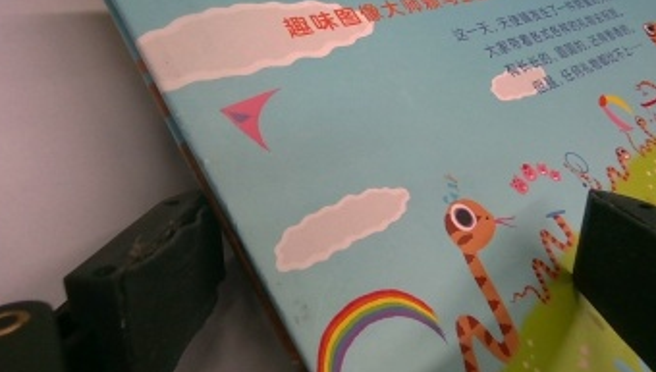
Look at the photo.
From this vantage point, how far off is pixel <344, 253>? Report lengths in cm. 8.8
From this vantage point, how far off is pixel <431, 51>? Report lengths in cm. 14.1
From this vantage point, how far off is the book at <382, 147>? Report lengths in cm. 10.3
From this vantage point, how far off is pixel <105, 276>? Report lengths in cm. 6.4
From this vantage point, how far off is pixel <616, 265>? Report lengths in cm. 8.4
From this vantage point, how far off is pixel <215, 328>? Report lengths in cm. 12.6
